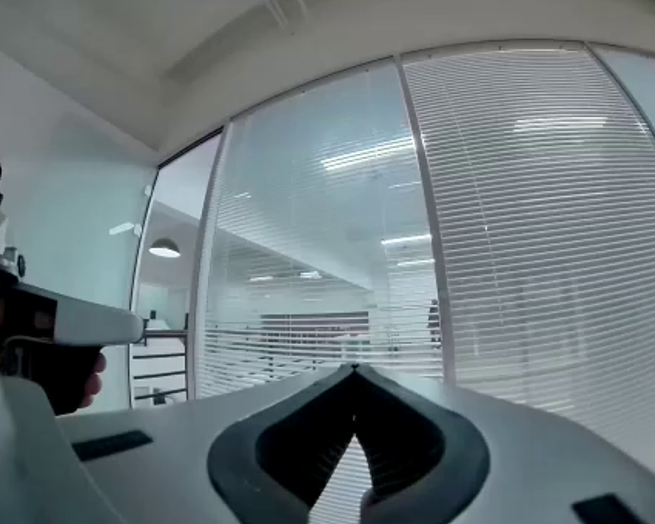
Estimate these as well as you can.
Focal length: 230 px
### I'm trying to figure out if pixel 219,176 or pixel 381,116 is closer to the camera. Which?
pixel 381,116

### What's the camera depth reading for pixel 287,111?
roughly 1051 millimeters

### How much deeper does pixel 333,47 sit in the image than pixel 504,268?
roughly 416 millimeters

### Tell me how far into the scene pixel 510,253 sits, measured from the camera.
roughly 545 millimeters

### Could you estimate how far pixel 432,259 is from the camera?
roughly 642 millimeters

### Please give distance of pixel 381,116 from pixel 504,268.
roughly 725 millimeters

